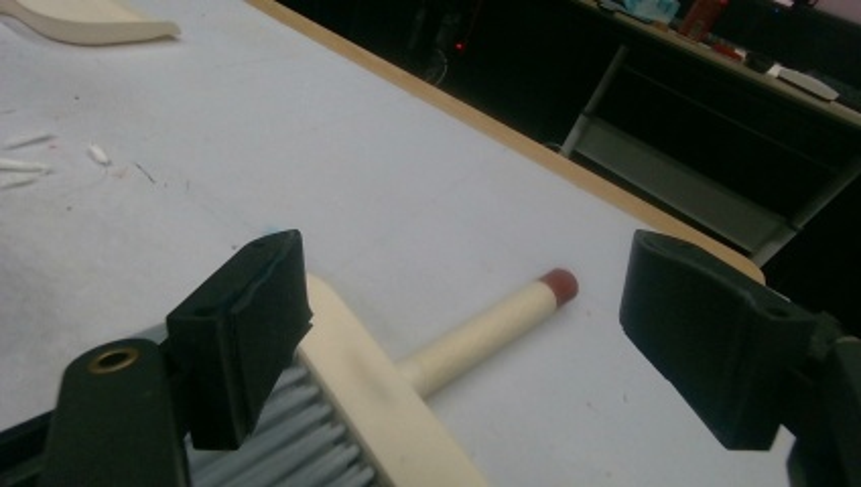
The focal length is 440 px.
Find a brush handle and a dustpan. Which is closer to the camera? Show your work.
Brush handle: at (435, 366), depth ≈ 20.8 cm
Dustpan: at (90, 23), depth ≈ 34.5 cm
Compare the depths: 20.8 < 34.5
Closer to the camera: brush handle
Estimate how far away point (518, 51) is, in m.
1.687
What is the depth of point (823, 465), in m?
0.059
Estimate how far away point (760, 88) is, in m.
0.930
